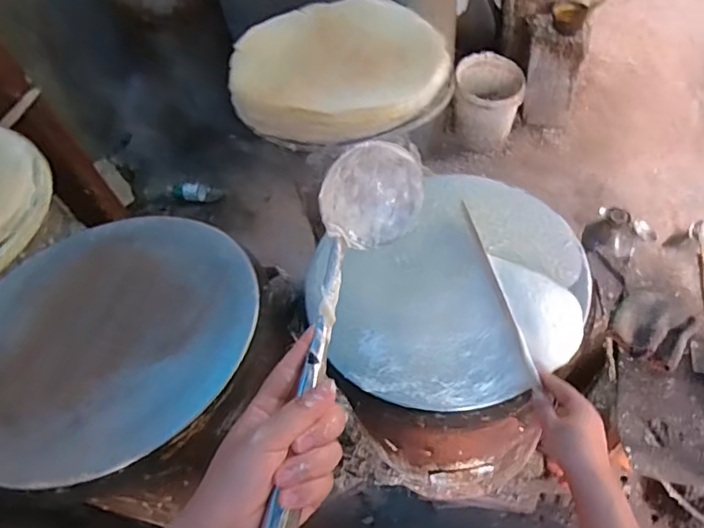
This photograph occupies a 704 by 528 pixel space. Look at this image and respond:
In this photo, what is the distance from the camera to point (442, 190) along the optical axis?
76.7 cm

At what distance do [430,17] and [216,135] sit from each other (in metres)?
1.008

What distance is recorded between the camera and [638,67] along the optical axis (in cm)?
232.4

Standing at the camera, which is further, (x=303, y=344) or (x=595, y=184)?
(x=595, y=184)

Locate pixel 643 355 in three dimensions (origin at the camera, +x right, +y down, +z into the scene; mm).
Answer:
(419, 131, 663)

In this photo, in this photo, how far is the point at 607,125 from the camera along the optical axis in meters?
2.052

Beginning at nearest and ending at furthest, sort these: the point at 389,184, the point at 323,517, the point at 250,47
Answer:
the point at 389,184, the point at 250,47, the point at 323,517

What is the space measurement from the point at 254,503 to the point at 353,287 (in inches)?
15.26

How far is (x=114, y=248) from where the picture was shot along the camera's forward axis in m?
0.759

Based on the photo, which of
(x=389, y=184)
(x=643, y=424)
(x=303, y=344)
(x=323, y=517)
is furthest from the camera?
(x=323, y=517)

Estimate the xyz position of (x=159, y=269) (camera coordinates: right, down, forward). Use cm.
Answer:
(-24.1, 1.1, 72.1)

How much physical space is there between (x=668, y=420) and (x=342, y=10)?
0.922m

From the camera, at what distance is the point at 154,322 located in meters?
0.685

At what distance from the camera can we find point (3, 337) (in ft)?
2.361

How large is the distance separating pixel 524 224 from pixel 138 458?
56.0 centimetres

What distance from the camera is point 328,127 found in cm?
83.4

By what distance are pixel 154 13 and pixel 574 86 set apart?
4.953ft

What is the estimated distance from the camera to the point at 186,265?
71.5 centimetres

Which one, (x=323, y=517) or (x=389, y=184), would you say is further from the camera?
(x=323, y=517)

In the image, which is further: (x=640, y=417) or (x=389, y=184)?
(x=640, y=417)

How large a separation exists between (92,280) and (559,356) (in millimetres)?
605

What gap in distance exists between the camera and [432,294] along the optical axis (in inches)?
25.63

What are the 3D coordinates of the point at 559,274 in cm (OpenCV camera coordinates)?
(27.9, 1.4, 64.2)
